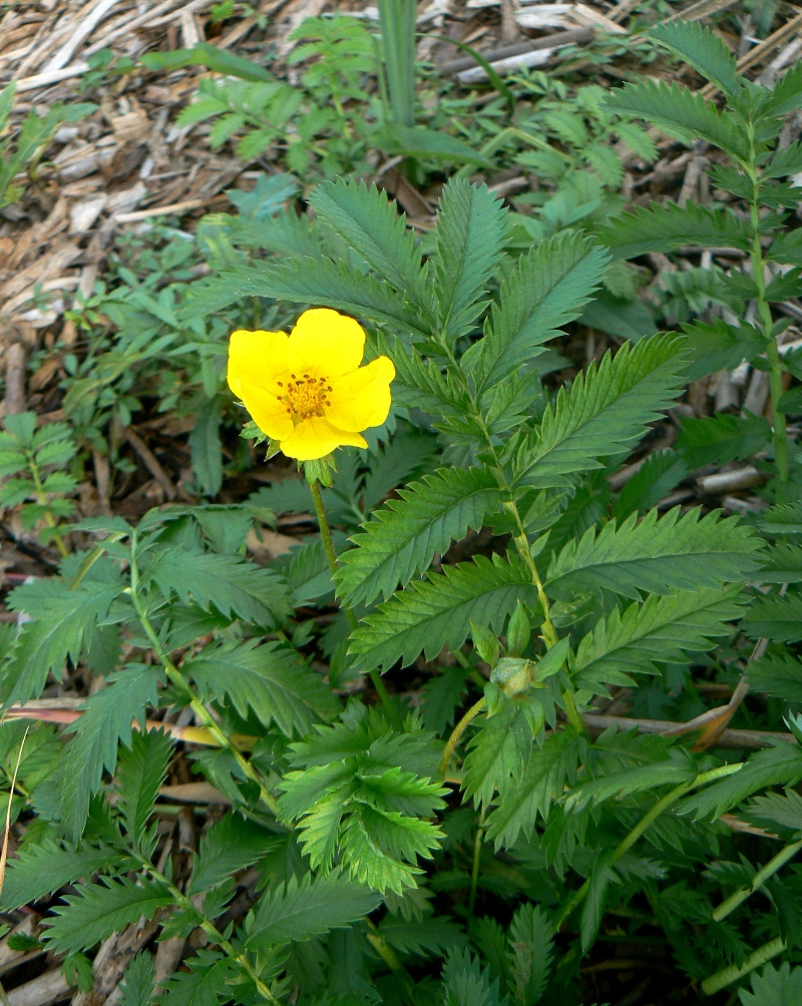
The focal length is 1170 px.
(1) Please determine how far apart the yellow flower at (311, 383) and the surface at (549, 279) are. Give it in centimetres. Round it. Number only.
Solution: 4
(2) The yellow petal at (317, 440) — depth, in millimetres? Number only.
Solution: 152
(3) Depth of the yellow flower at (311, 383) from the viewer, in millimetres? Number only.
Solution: 159
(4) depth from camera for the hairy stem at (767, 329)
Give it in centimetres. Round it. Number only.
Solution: 18
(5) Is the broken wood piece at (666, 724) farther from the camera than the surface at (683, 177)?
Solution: No
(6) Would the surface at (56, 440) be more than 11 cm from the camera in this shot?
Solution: Yes
